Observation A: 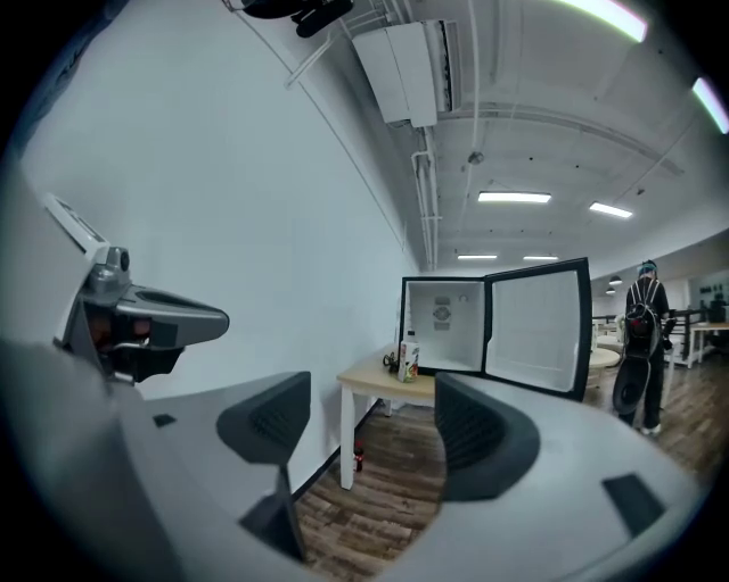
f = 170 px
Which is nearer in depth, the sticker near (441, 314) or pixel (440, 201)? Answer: sticker near (441, 314)
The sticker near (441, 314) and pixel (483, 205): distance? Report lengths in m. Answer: 3.82
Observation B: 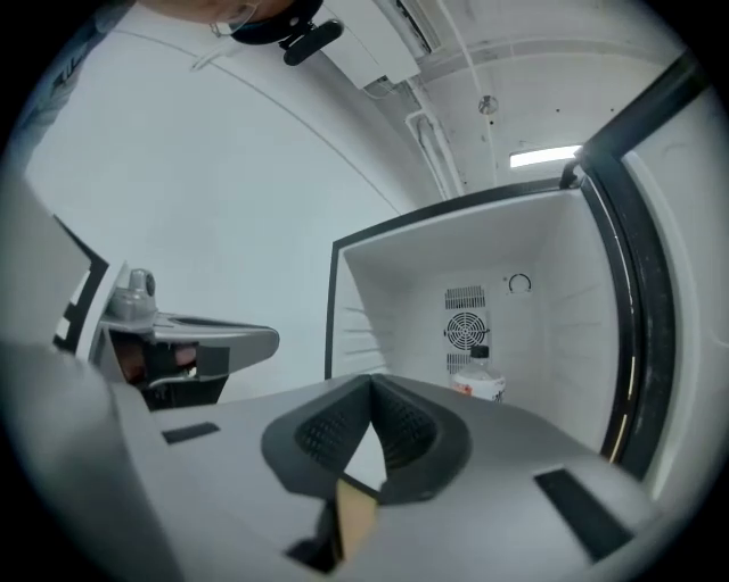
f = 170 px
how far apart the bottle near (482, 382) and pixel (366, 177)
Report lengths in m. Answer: 1.42
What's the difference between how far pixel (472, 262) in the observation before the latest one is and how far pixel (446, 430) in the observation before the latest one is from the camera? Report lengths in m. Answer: 4.98
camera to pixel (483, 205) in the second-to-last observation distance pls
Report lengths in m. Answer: 3.28
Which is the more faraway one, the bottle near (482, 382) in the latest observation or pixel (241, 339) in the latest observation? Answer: bottle near (482, 382) in the latest observation
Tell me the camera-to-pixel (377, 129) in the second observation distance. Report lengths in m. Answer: 1.57
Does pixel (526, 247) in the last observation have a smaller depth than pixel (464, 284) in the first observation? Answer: Yes
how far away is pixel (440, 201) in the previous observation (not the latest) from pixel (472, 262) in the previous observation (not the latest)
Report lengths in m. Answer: 2.63
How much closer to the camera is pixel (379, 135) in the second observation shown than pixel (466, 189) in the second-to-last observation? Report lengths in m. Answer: 0.71
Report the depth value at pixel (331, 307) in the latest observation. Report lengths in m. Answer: 0.31
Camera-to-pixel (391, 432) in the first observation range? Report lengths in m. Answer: 1.23
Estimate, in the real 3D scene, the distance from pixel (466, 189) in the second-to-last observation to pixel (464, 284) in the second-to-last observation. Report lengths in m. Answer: 2.49
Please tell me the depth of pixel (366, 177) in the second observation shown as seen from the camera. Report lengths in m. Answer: 1.19
